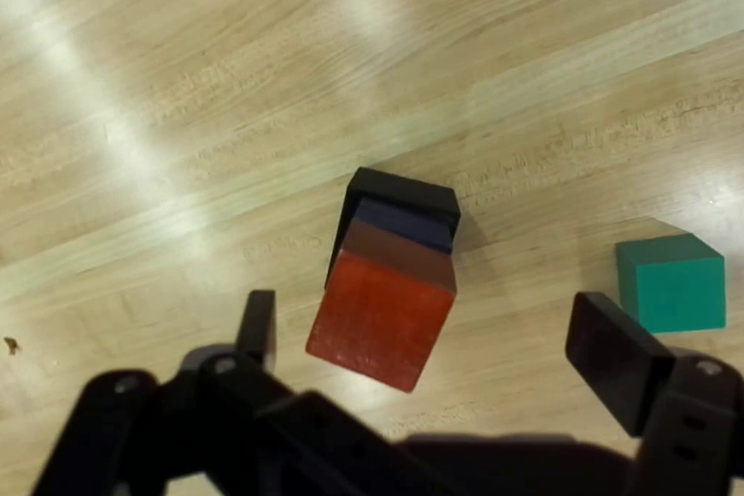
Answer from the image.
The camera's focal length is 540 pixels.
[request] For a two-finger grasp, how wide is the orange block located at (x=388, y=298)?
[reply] It's about 4.8 centimetres across.
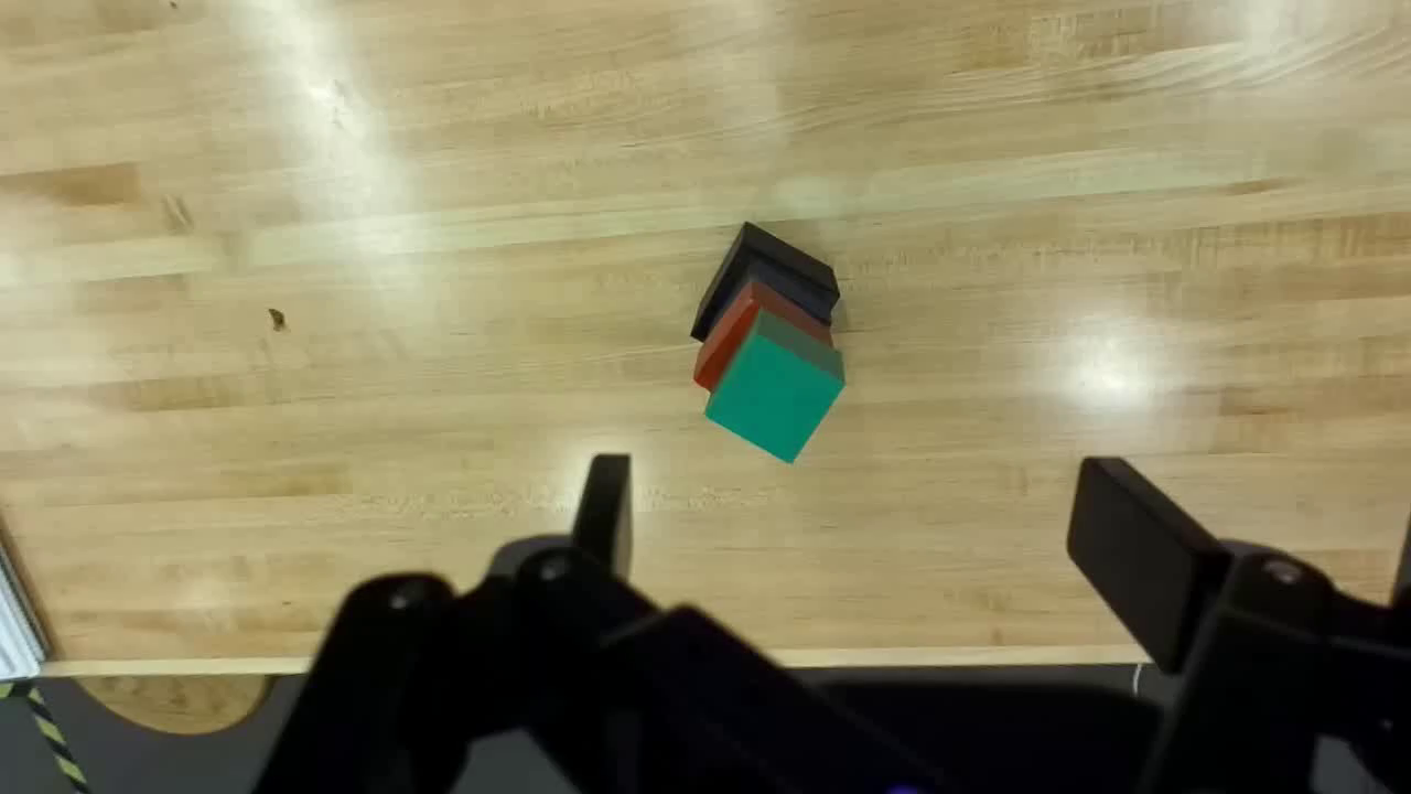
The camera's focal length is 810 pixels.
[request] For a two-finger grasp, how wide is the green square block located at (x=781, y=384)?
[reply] It's about 5.1 centimetres across.
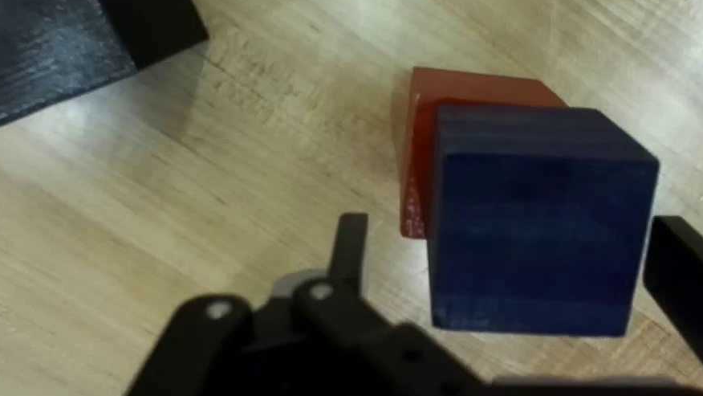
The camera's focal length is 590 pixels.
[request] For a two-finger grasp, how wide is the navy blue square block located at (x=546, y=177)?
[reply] It's about 5.1 centimetres across.
